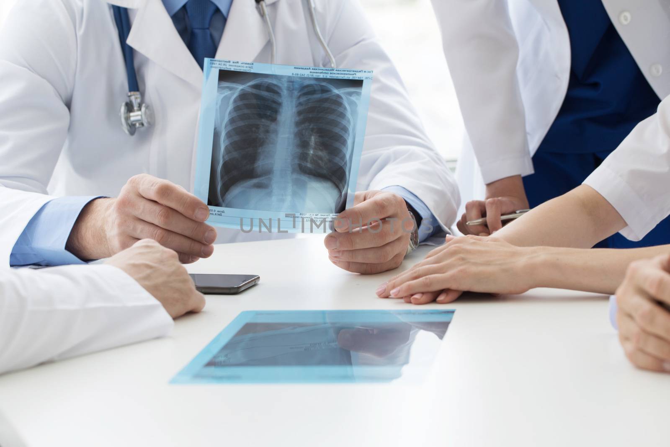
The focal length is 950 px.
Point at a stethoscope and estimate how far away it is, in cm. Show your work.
Location: (135, 103)
Edge pixels: (120, 6), (133, 134)
Size in pixels = √((133 - 120)² + (134 - 6)²) = 129 px
Actual size ≈ 16.8 cm
Distance from the camera = focal length × actual size / size in pixels = 950 × 16.8 / 129 = 123.7 cm
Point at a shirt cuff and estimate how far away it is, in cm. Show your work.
Location: (50, 234)
Edge pixels: (23, 264), (80, 197)
Size in pixels = √((80 - 23)² + (264 - 197)²) = 88 px
Actual size ≈ 9.9 cm
Distance from the camera = focal length × actual size / size in pixels = 950 × 9.9 / 88 = 106.9 cm
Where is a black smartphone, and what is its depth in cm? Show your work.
Location: (223, 282)
Edge pixels: (195, 283), (260, 279)
Size in pixels = √((260 - 195)² + (283 - 279)²) = 65 px
Actual size ≈ 6.8 cm
Distance from the camera = focal length × actual size / size in pixels = 950 × 6.8 / 65 = 99.4 cm
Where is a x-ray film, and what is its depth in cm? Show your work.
Location: (322, 348)
Edge pixels: (173, 378), (443, 338)
Size in pixels = √((443 - 173)² + (378 - 338)²) = 273 px
Actual size ≈ 23.0 cm
Distance from the camera = focal length × actual size / size in pixels = 950 × 23.0 / 273 = 80.0 cm
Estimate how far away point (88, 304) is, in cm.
81.3
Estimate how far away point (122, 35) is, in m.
1.275
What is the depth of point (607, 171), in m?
1.053
